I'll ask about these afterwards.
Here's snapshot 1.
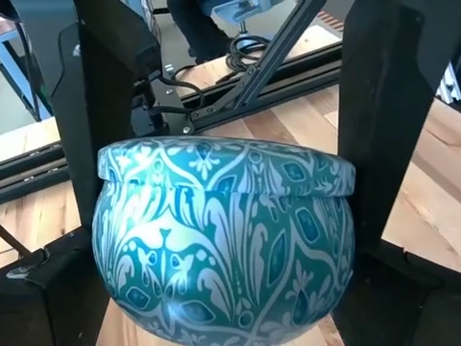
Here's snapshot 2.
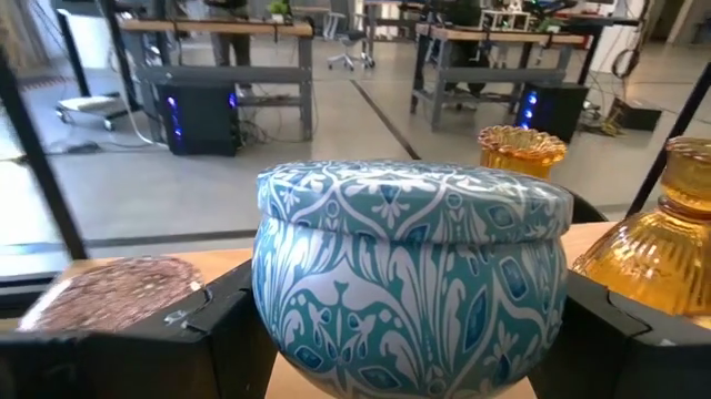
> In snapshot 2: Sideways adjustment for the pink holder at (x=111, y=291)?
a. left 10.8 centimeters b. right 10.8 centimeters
a. left 10.8 centimeters
